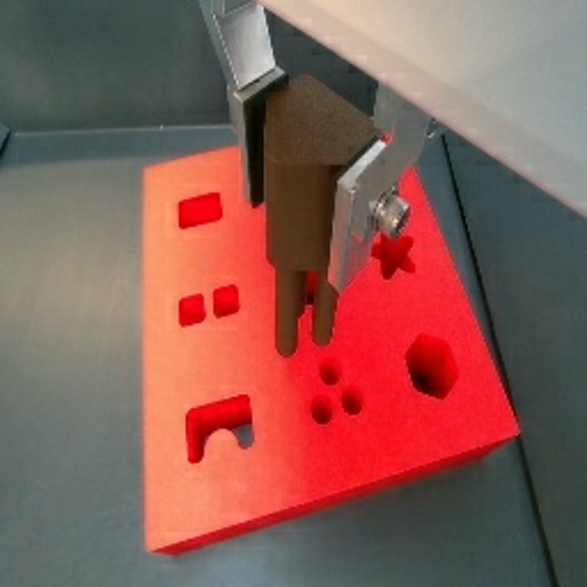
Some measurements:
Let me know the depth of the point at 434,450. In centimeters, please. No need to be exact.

22

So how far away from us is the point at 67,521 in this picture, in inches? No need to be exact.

10

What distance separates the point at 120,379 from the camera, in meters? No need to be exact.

0.29

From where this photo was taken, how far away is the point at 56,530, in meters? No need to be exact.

0.25

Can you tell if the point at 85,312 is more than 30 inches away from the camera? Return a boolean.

False

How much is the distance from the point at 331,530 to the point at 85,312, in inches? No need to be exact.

10

